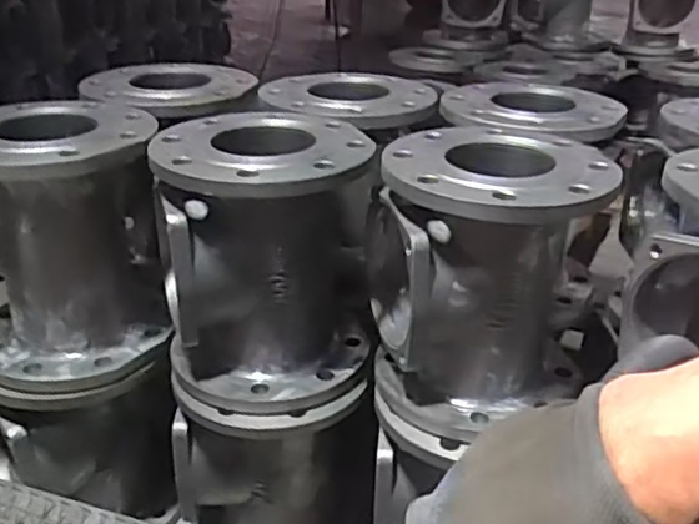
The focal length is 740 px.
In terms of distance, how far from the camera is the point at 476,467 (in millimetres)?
333

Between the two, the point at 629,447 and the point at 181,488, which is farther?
the point at 181,488

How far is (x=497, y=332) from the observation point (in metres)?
0.696

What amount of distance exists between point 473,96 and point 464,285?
33.1 cm

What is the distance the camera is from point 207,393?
0.756 meters

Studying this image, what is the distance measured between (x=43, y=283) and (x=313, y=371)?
0.940 ft

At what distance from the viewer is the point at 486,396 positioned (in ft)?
2.381

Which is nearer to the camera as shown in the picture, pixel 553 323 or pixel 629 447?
pixel 629 447

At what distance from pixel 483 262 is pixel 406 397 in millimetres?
160

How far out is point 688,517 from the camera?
0.902 ft

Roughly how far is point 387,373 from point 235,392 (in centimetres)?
15.8

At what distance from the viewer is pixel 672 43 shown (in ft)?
6.236

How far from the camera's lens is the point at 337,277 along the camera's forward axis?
89.6cm

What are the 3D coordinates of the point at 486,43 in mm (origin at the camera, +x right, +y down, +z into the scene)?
(345, -554, 1868)

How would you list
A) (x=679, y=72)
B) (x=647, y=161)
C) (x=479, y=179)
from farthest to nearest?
1. (x=679, y=72)
2. (x=647, y=161)
3. (x=479, y=179)

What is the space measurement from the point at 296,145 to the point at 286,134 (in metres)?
0.030

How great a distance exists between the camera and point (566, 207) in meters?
0.601

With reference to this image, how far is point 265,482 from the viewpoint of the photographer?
2.781 ft

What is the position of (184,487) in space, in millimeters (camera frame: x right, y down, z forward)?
(-186, 254, 843)

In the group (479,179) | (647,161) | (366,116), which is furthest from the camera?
(647,161)

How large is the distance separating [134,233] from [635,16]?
1.453 meters

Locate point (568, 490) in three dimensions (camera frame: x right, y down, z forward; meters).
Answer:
(0.089, 0.093, 0.299)

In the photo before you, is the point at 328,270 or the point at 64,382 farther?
the point at 328,270
